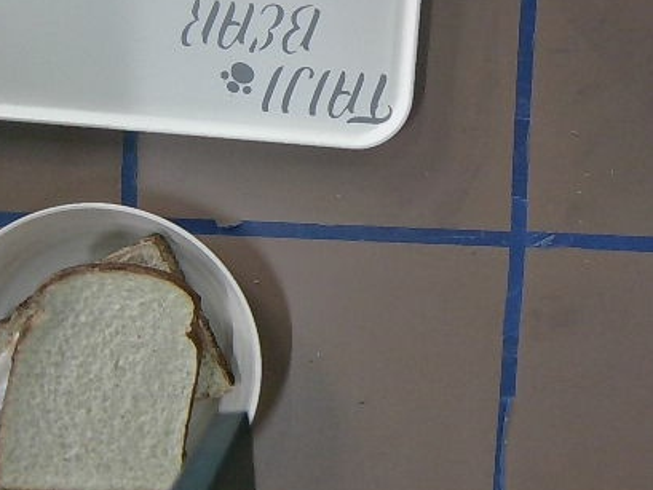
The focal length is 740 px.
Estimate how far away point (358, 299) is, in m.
0.470
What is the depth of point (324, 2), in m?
0.459
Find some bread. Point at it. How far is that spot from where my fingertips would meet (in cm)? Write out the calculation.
Where the fingertips would meet: pixel (472, 423), depth ≈ 16.0 cm
Bread: pixel (104, 372), depth ≈ 43.0 cm
Forward = object depth - fingertip depth = 43.0 - 16.0 = 27.0 cm
Right of the fingertips ≈ -19.4 cm
Down from the fingertips ≈ 6.8 cm
Total distance = √(forward² + right² + down²) = √(27.0² + (-19.4)² + 6.8²) = 33.9 cm
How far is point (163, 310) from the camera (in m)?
0.435
